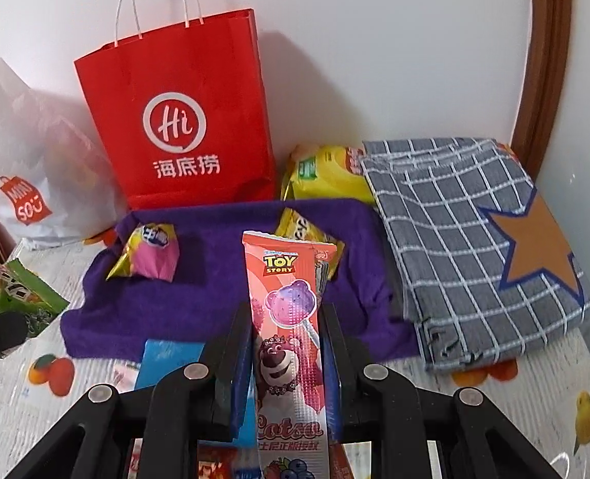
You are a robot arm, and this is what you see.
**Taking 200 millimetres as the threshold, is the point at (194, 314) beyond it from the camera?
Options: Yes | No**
Yes

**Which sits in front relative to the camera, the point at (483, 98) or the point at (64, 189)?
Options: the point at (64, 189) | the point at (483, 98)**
the point at (64, 189)

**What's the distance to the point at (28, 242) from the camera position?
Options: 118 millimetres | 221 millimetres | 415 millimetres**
415 millimetres

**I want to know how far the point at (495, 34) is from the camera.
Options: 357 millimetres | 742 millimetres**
357 millimetres

